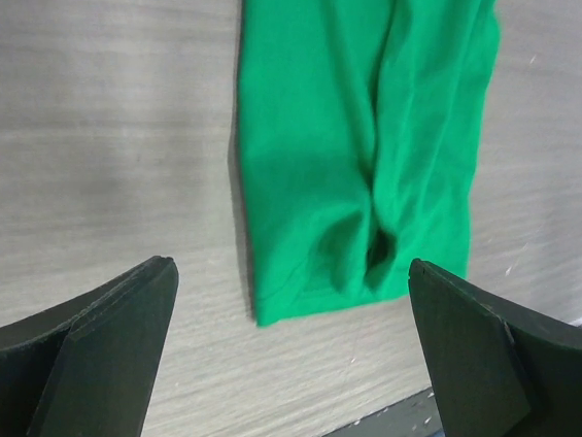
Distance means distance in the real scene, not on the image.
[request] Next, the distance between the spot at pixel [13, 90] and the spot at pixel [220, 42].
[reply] 3.6 inches.
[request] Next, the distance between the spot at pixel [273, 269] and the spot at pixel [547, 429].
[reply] 6.7 inches.
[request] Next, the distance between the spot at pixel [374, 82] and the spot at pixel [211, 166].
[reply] 4.3 inches.
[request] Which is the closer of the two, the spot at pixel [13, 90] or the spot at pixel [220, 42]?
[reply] The spot at pixel [13, 90].
